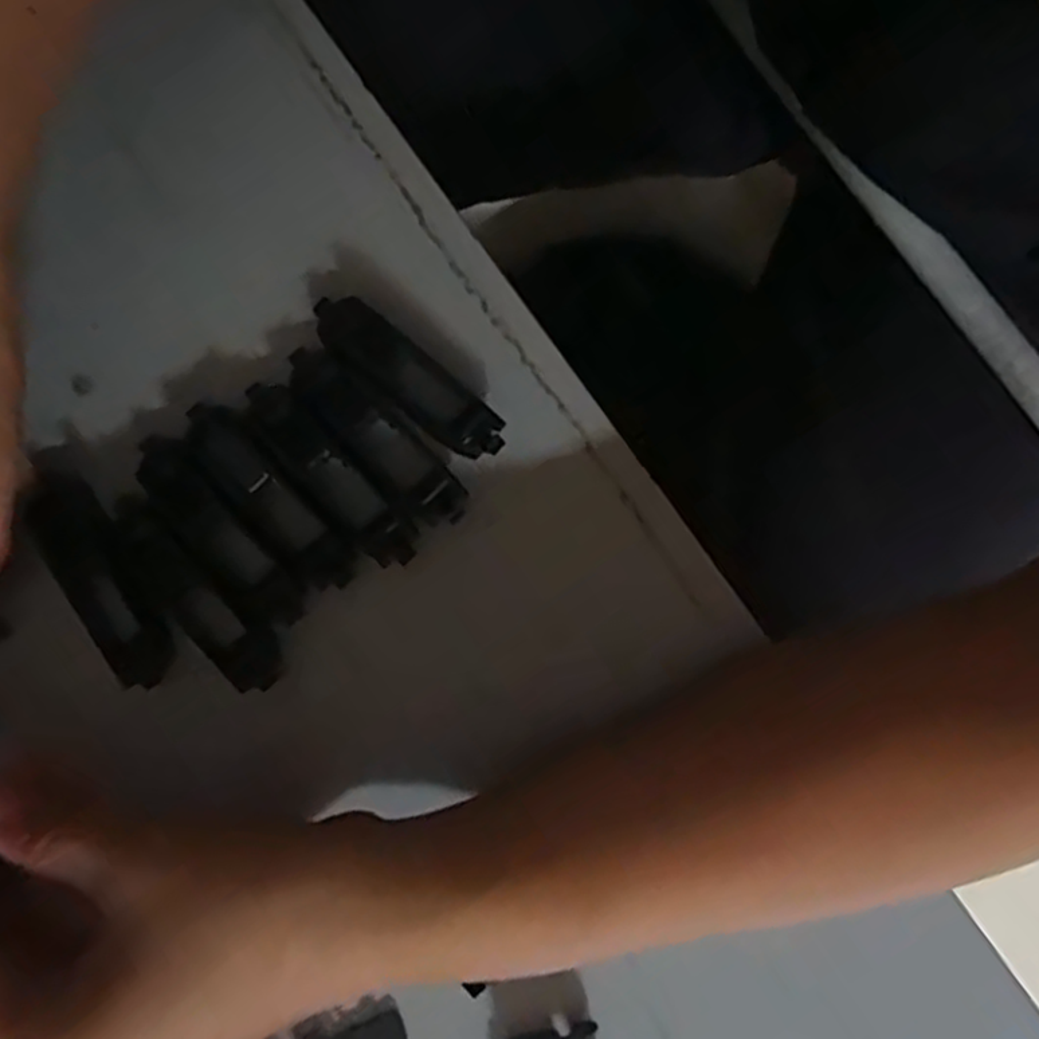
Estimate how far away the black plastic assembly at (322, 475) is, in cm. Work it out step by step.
Endpoints: (249, 389), (406, 562)
Physical span ≈ 7.3 cm
Span in the image = √((406 − 249)² + (562 − 389)²) = 234 px
Focal length ≈ 900 px
Distance = focal length × physical span / span in the image = 900 × 7.3 / 234 = 28.1 cm
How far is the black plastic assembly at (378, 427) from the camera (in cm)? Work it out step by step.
Endpoints: (295, 352), (455, 520)
Physical span ≈ 7.3 cm
Span in the image = √((455 − 295)² + (520 − 352)²) = 232 px
Distance = focal length × physical span / span in the image = 900 × 7.3 / 232 = 28.3 cm
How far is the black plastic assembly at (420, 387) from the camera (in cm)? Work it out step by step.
Endpoints: (318, 301), (497, 451)
Physical span ≈ 7.4 cm
Span in the image = √((497 − 318)² + (451 − 301)²) = 234 px
Distance = focal length × physical span / span in the image = 900 × 7.4 / 234 = 28.5 cm
